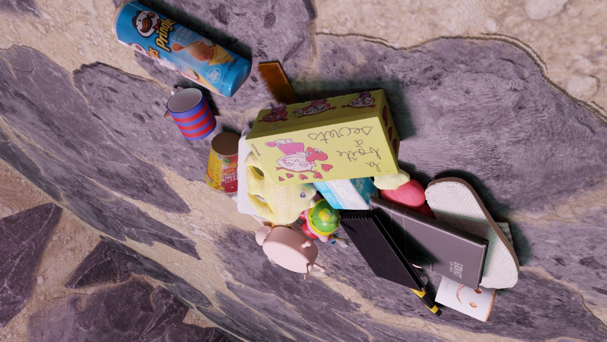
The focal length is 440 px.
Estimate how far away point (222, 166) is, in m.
0.896
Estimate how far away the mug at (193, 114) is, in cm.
88.2
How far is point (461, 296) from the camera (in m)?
0.872
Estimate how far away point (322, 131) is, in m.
0.656
